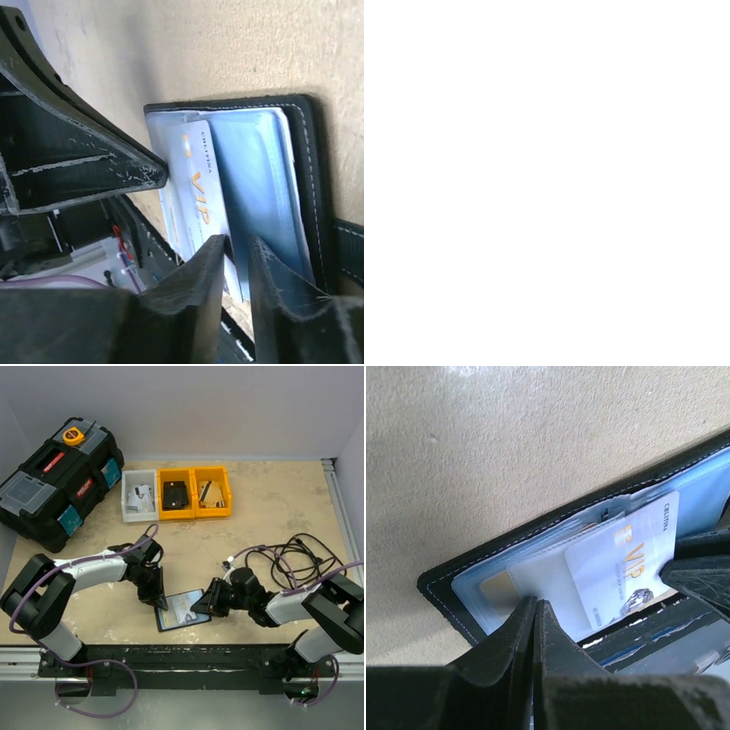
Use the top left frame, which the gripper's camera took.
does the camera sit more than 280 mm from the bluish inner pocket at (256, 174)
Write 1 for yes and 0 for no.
0

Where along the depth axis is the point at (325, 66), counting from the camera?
88 mm

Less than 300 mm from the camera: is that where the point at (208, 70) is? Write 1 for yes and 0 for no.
1

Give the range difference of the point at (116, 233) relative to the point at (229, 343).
221 mm

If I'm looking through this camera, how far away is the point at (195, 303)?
66 mm

